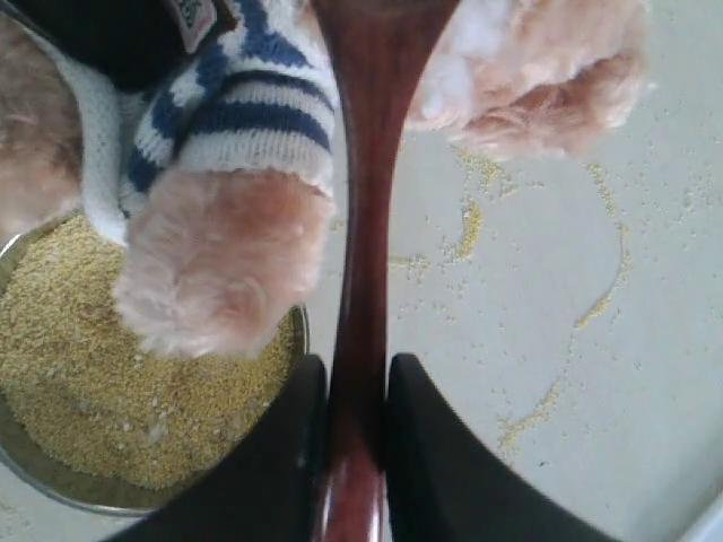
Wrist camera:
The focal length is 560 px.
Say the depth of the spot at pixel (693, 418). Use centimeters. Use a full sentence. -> Relative to the camera, the spot at pixel (693, 418) sits at a depth of 33.3 centimeters.
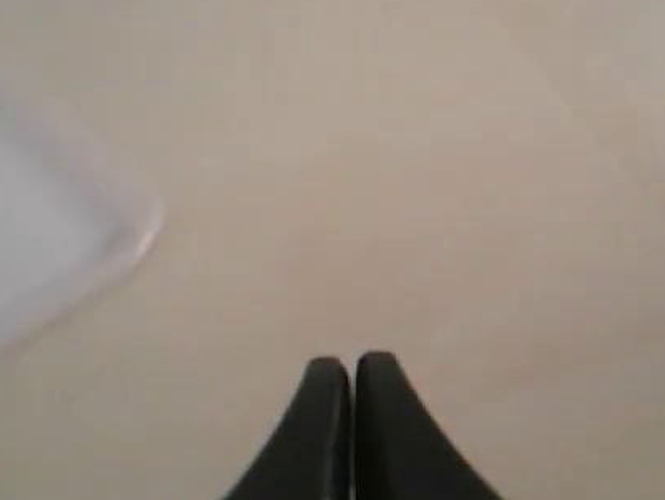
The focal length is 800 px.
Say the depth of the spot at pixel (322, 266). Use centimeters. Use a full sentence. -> Relative to the camera, the spot at pixel (322, 266) sits at a depth of 51.5 centimeters.
